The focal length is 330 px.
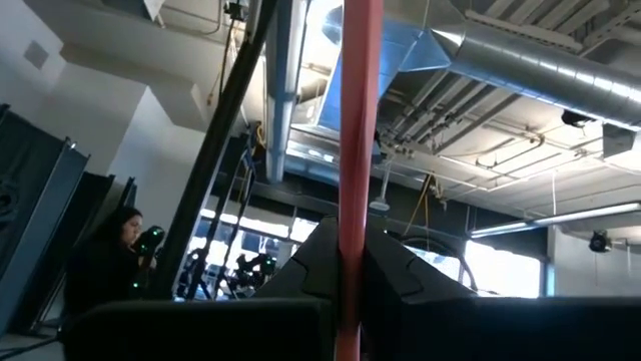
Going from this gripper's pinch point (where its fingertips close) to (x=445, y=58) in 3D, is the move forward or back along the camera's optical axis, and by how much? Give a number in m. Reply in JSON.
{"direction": "forward", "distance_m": 1.911}

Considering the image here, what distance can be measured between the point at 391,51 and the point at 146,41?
263.9 centimetres

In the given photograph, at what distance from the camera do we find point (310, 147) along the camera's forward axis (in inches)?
174.39

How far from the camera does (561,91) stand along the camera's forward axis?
2041 millimetres

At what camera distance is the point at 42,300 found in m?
2.961

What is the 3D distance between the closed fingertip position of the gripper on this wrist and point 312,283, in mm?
47

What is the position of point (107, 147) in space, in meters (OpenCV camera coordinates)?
(-2.245, -0.321, 3.428)

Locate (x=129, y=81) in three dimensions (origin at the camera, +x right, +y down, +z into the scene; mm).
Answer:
(-2188, -1111, 3729)

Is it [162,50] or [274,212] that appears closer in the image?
[162,50]

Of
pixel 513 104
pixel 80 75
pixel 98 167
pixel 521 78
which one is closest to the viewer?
pixel 521 78

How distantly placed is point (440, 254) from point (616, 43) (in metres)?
3.058

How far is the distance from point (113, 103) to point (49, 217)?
1425mm

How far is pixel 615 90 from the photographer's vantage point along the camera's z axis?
200.6cm

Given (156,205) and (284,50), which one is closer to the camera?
(284,50)

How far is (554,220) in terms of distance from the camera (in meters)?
3.779

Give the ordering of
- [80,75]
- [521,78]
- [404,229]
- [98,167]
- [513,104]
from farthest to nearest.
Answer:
1. [404,229]
2. [80,75]
3. [98,167]
4. [513,104]
5. [521,78]

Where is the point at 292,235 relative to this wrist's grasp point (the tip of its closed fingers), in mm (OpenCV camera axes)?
(-394, 805, 4623)

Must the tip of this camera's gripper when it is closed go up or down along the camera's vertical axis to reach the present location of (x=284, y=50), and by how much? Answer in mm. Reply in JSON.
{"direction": "up", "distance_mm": 967}

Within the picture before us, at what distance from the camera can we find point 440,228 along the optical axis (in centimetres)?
465.1

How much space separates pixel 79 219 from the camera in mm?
3237

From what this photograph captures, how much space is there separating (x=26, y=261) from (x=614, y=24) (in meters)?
4.644

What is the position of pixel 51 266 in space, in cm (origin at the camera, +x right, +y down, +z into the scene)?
(-253.0, 83.2, 304.5)

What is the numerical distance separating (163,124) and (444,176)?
148.58 inches

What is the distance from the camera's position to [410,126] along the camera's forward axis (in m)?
3.724

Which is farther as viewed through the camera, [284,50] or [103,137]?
[103,137]

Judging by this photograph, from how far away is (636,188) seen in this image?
3.571 metres

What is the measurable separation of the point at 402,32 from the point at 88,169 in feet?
10.731
